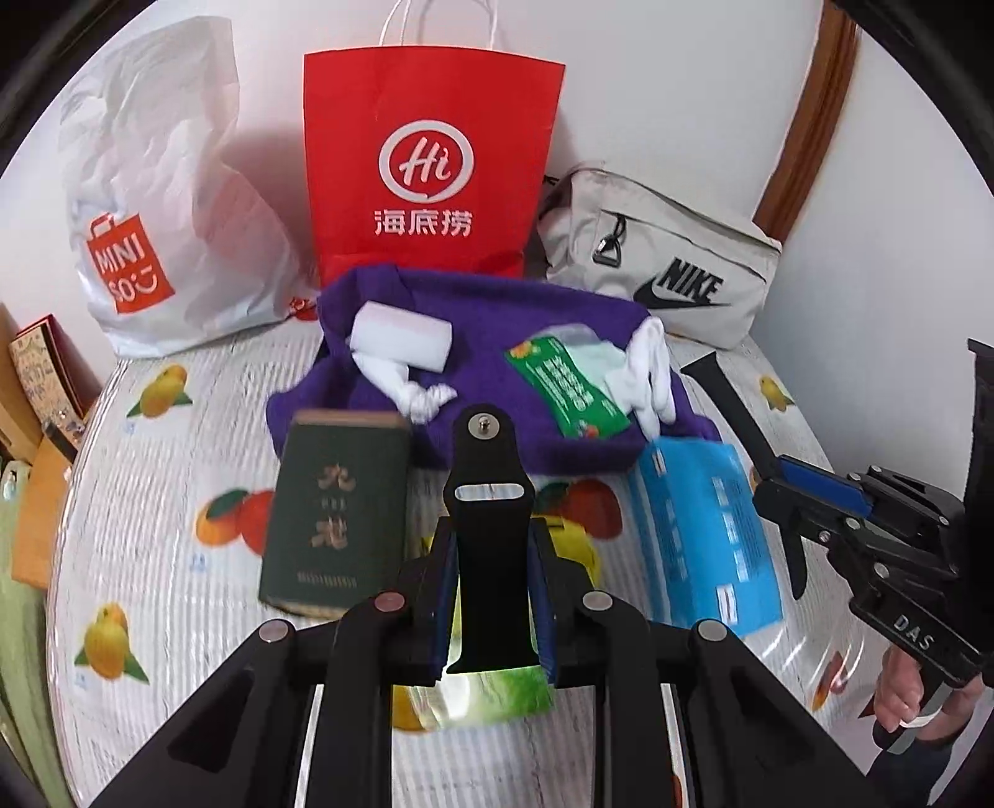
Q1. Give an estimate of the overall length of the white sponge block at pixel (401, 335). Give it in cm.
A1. 8.2

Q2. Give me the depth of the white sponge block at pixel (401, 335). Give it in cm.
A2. 29.7

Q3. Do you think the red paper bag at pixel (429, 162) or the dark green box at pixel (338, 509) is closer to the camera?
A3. dark green box

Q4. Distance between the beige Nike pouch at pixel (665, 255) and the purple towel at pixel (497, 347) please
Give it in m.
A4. 0.230

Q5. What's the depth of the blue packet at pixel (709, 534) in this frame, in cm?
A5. 22.0

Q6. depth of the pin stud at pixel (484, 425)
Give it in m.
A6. 0.128

